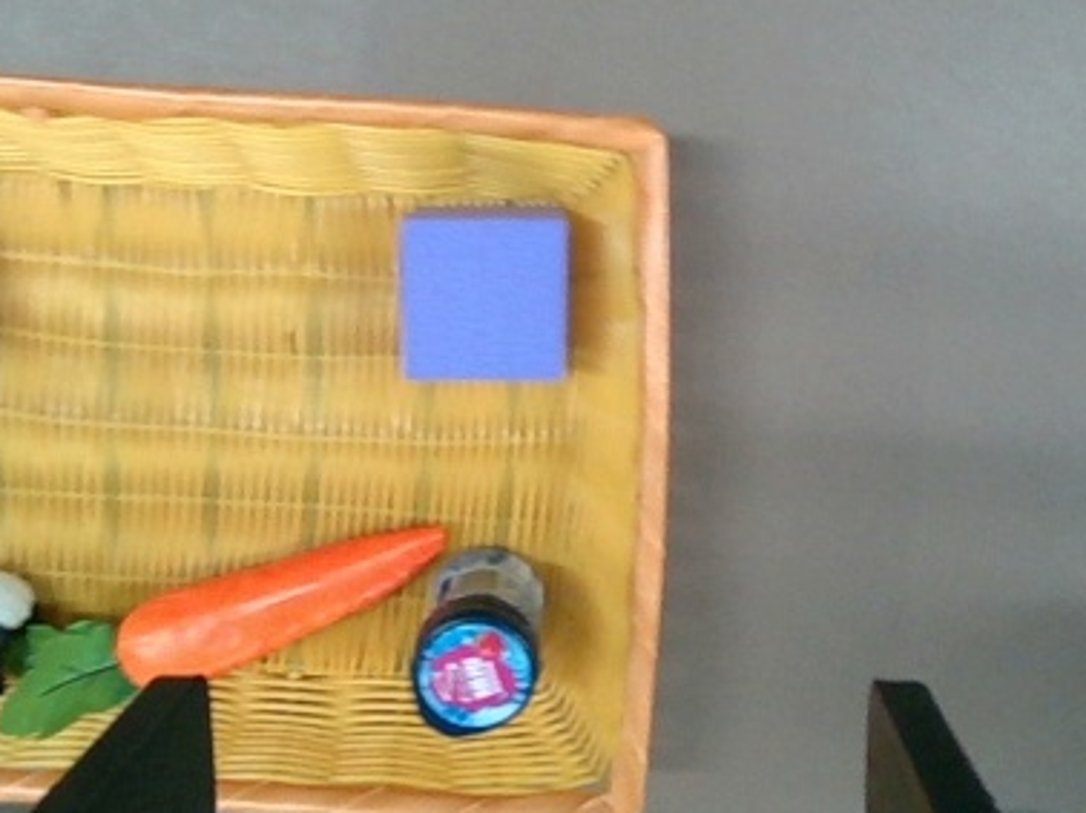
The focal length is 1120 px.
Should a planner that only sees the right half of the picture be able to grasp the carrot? no
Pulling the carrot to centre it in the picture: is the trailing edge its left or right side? left
